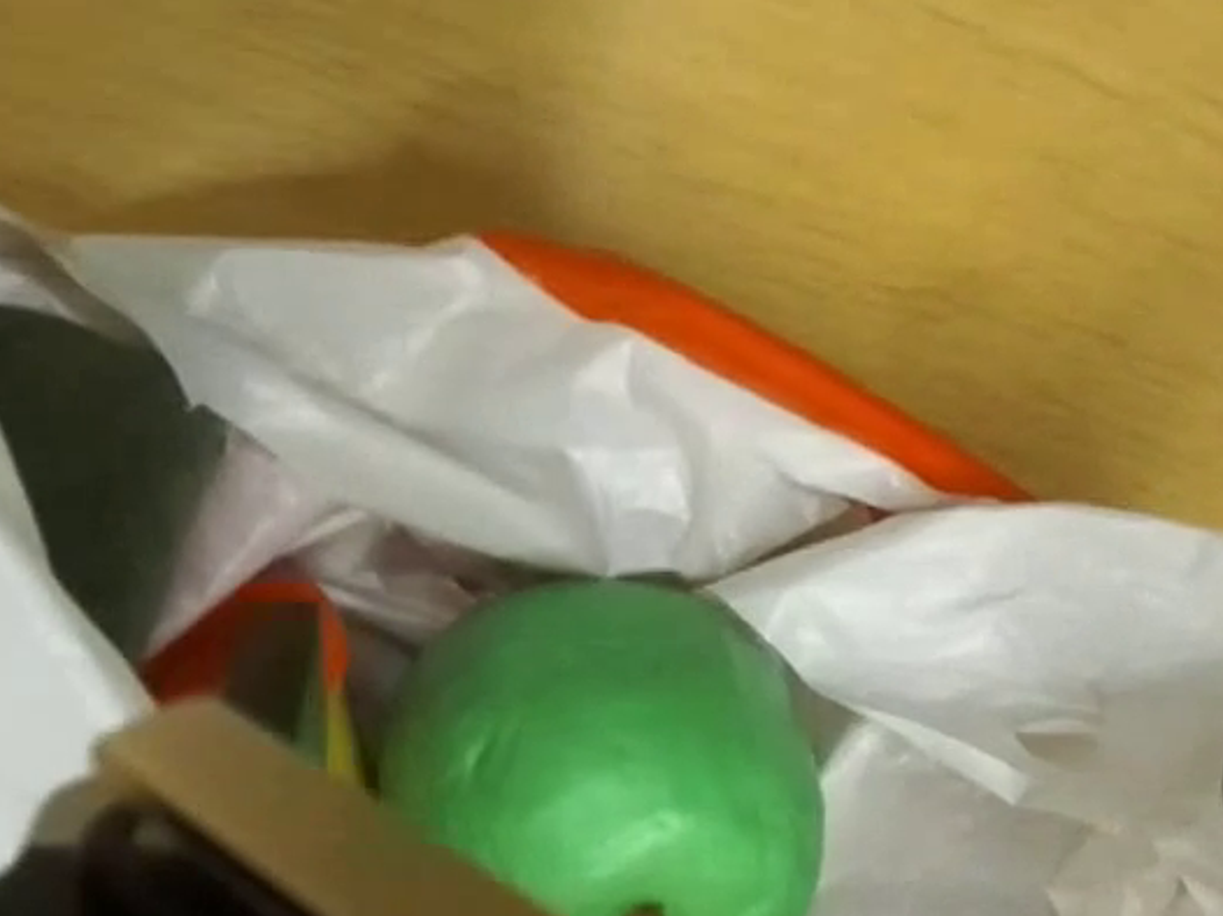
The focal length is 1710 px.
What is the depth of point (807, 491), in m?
0.316
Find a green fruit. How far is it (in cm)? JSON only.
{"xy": [598, 749], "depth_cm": 27.7}
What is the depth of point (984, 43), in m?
0.333
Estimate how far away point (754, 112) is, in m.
0.327
